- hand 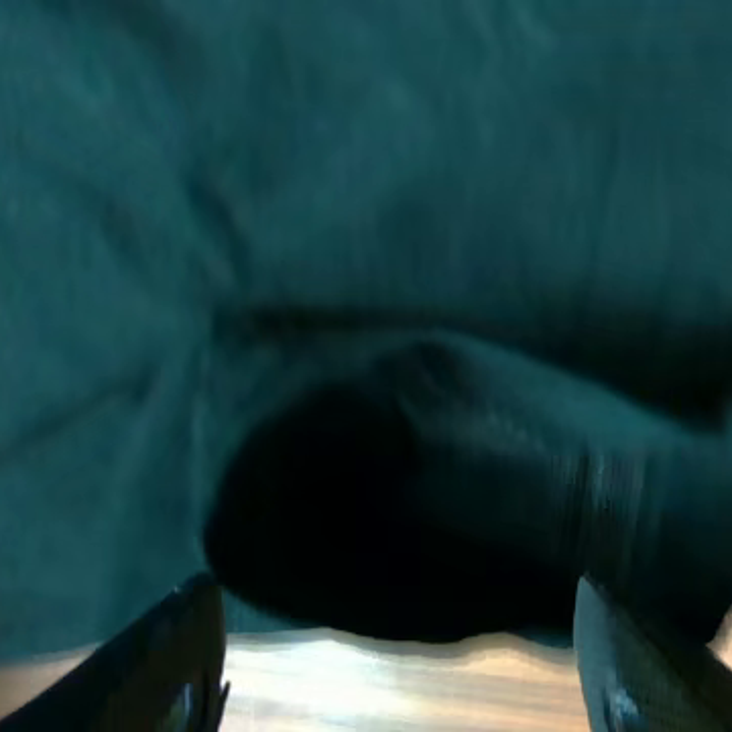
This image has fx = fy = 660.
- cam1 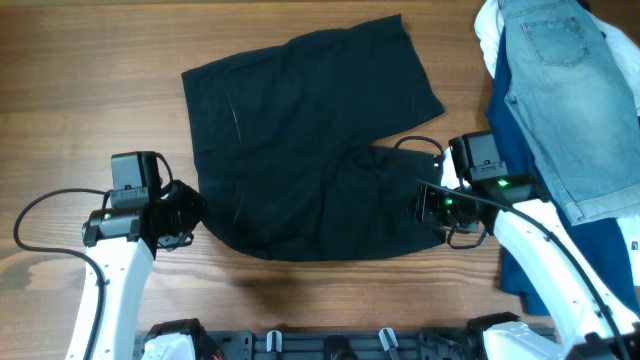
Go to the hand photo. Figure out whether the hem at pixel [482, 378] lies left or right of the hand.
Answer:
right
